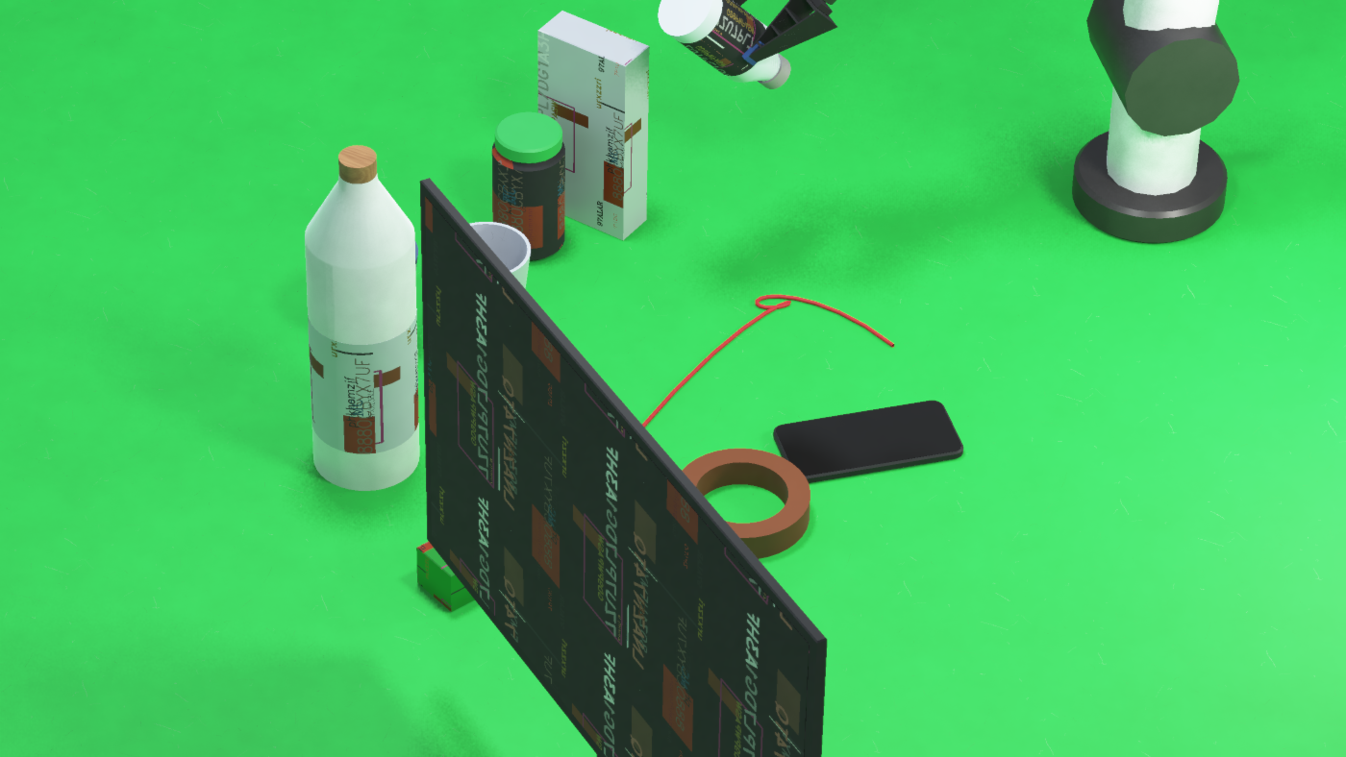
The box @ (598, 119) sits 4.3 metres from the camera.
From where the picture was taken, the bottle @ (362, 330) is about 4.0 metres away.
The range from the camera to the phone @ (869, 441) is 4.1 metres.
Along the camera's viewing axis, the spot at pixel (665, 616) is 3.4 metres out.
